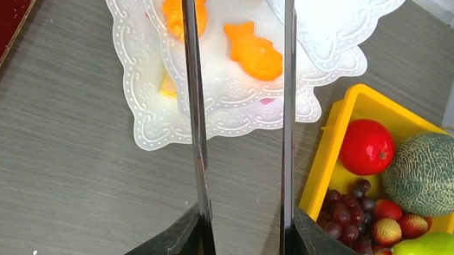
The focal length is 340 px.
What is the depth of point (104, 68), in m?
0.387
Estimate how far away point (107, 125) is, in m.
0.390
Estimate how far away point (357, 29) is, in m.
0.197
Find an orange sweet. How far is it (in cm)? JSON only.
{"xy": [256, 54], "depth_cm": 29.9}
